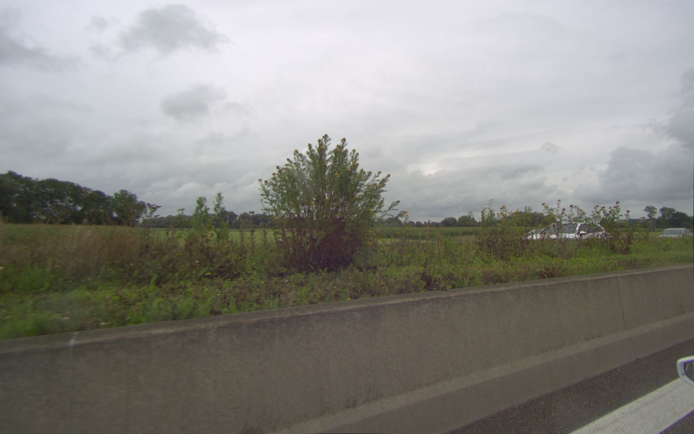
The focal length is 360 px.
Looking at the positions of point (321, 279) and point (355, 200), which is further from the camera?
point (355, 200)

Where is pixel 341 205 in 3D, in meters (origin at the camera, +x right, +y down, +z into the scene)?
(-0.11, -0.16, 4.44)

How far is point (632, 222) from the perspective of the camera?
7865 mm

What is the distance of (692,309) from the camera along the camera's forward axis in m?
5.06

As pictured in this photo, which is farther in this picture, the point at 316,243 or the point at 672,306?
the point at 672,306

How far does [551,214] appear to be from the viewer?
681 cm

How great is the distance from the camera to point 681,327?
472 cm

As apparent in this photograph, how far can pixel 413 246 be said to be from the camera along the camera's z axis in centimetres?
498

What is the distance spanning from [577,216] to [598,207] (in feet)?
1.64

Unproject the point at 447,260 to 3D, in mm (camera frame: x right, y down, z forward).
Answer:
(1398, 556, 5100)

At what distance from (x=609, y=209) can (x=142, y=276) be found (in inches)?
354

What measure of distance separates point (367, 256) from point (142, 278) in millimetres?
2506

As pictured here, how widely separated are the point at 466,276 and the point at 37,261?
3918mm

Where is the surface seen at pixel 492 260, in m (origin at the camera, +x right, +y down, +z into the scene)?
(2.12, 0.59, 5.28)

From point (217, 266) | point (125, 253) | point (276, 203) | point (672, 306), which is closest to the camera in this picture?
point (125, 253)

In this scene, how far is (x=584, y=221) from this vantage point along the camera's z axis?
8539mm

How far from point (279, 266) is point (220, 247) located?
32.0 inches

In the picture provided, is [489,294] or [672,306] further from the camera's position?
[672,306]

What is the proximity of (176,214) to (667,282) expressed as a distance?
642 cm

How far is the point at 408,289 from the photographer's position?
3313 millimetres

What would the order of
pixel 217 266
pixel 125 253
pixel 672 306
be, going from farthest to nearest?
pixel 672 306, pixel 217 266, pixel 125 253

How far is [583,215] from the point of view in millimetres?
8173

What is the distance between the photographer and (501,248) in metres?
6.14
